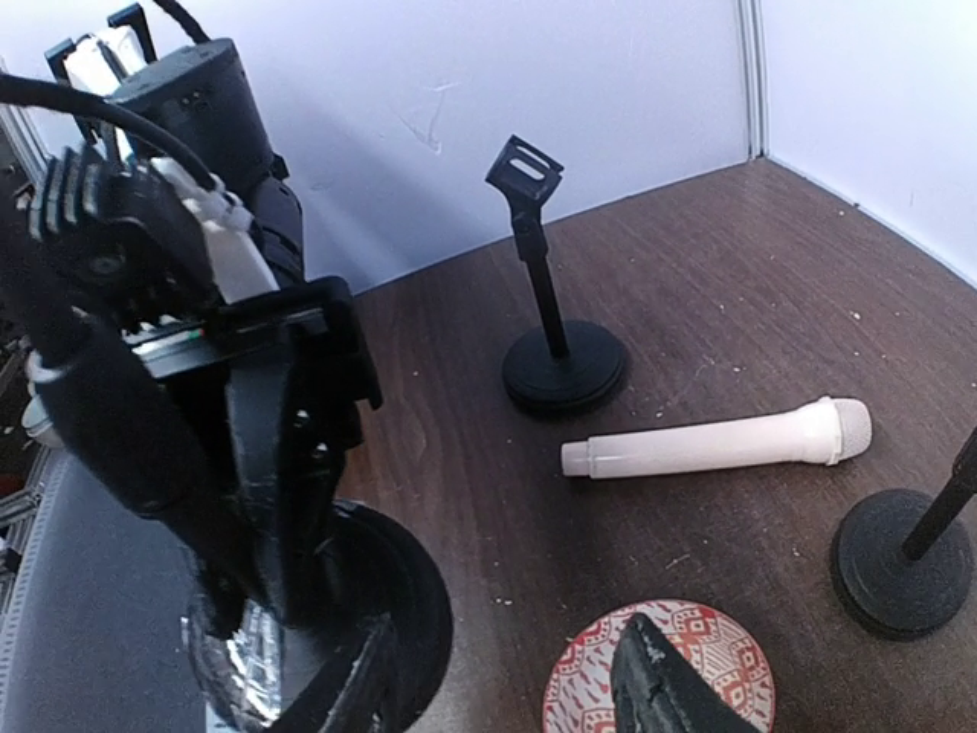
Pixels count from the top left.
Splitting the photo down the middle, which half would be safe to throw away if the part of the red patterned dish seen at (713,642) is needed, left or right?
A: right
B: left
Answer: B
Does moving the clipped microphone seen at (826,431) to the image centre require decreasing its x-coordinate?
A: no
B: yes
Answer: B
